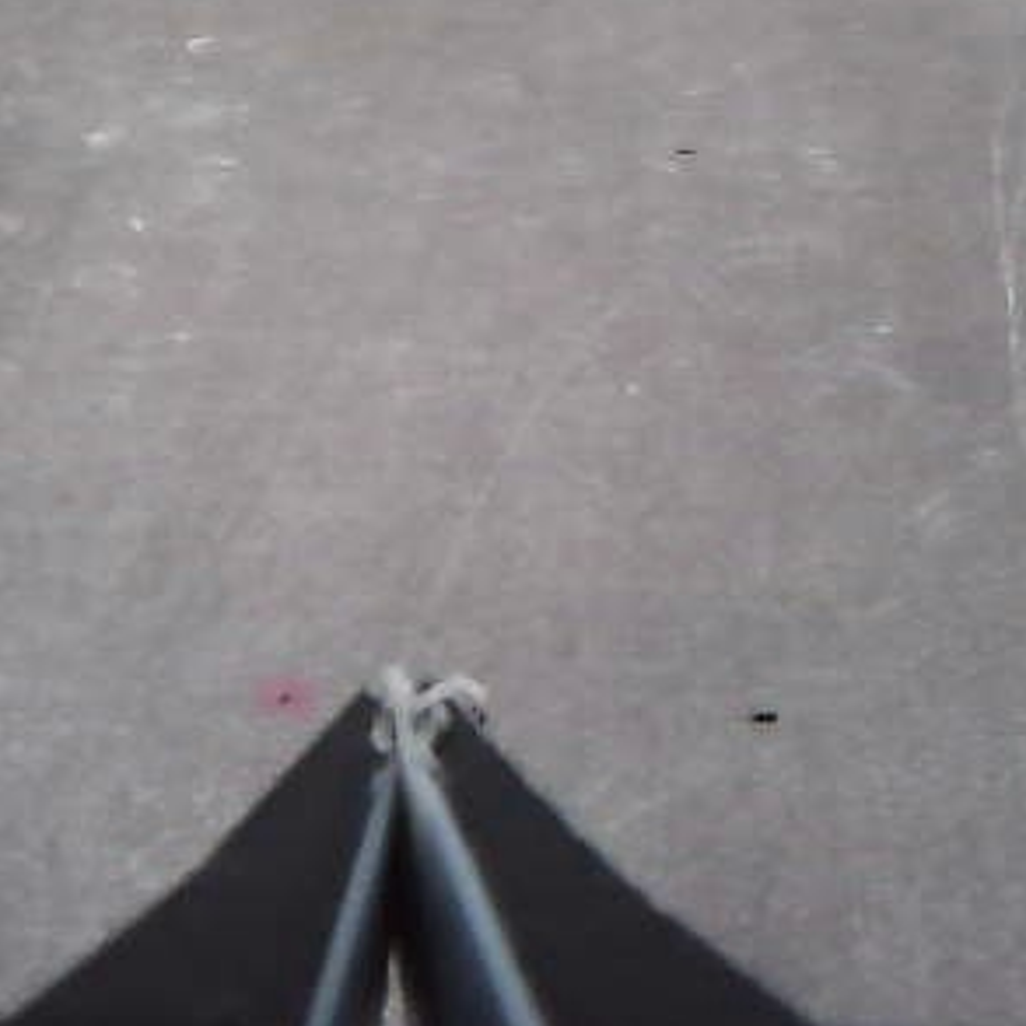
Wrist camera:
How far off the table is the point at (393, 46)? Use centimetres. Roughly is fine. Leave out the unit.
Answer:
0
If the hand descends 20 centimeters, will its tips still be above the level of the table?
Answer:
No.
